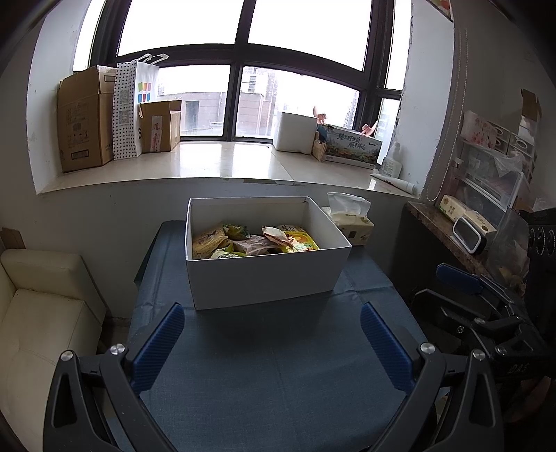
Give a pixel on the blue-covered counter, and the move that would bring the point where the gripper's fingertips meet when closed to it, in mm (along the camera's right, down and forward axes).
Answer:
[271, 379], offset (-4, 173, 142)

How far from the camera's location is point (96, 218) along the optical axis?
49.4 centimetres

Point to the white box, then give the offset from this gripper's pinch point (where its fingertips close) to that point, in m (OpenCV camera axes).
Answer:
(264,275), offset (-0.015, 0.021, 0.213)

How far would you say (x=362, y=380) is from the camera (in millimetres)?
276

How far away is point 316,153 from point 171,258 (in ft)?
2.36

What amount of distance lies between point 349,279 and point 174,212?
49.6 cm

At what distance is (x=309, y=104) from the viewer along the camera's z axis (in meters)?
0.95

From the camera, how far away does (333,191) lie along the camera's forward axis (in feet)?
2.04

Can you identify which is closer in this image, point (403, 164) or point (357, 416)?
point (357, 416)

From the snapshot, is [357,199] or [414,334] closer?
[414,334]

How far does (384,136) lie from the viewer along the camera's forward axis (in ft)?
3.00

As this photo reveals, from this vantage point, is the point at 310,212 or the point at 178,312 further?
the point at 310,212

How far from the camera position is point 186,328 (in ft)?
1.05

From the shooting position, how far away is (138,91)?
0.54m

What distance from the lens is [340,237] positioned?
405 millimetres

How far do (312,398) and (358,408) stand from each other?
0.08m

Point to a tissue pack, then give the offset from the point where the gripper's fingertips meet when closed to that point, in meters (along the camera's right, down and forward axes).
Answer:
[351, 221], offset (0.207, -0.087, 0.414)

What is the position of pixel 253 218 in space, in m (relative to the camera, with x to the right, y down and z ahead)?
(-0.050, -0.054, 0.508)

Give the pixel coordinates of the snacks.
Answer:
(254, 240)

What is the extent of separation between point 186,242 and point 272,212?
246 millimetres

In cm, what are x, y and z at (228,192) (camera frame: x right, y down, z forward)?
(-12.2, -13.1, 55.9)
